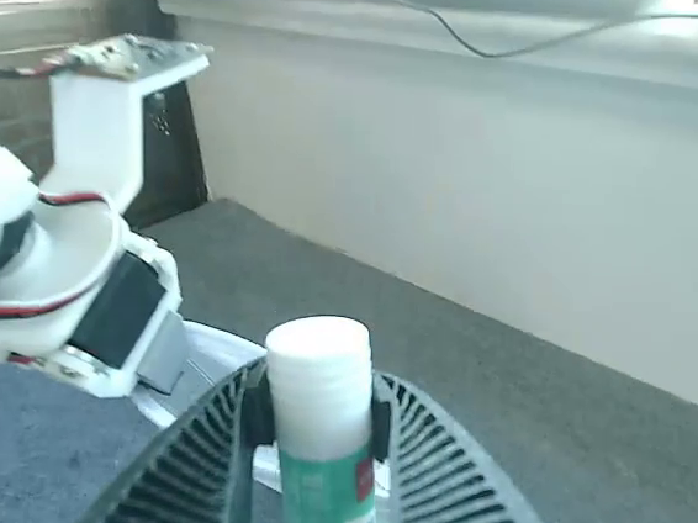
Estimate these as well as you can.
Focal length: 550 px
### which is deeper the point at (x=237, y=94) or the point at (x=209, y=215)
point at (x=209, y=215)

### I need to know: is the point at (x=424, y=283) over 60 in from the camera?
Nope

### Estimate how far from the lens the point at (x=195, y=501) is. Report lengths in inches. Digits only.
3.4

